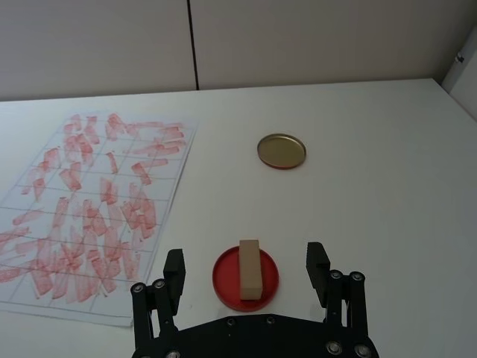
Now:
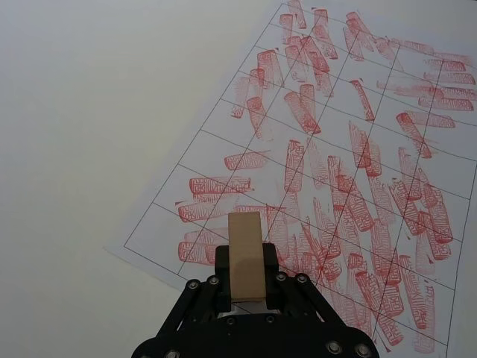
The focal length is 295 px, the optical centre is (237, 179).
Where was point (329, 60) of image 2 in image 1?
[93, 145]
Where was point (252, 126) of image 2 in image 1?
[34, 196]
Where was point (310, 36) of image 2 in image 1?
[82, 134]
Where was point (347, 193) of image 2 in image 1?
[93, 217]
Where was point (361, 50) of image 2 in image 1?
[116, 134]
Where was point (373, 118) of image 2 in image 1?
[116, 171]
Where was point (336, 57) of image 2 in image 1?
[98, 142]
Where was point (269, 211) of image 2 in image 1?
[40, 242]
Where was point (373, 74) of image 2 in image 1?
[121, 146]
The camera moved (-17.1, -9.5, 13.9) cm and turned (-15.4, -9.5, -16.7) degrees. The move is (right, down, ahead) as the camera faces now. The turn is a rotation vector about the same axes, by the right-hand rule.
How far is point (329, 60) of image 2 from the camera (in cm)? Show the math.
Same point in image 1: (93, 145)
Lens distortion: small
Without the rotation = (93, 145) rotated by (15.4, 9.5, 16.7) degrees = (167, 31)
Shift in x = 167 - 329 = -162 px
Pixels from centre = 167 - 237 = -70 px
Depth = (focal length · move right - pixels from centre · move ahead) / shift = (295 · (-17.1) - (-70) · 13.9) / (-162) = (-5044.5 - (-973)) / (-162) = -4071.5 / (-162) = 25.1 cm
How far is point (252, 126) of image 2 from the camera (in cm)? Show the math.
Same point in image 1: (34, 196)
Lens distortion: small
Without the rotation = (34, 196) rotated by (15.4, 9.5, 16.7) degrees = (106, 69)
Shift in x = 106 - 252 = -146 px
Pixels from centre = 106 - 237 = -131 px
Depth = (focal length · move right - pixels from centre · move ahead) / shift = (295 · (-17.1) - (-131) · 13.9) / (-146) = (-5044.5 - (-1820.9)) / (-146) = -3223.6 / (-146) = 22.1 cm
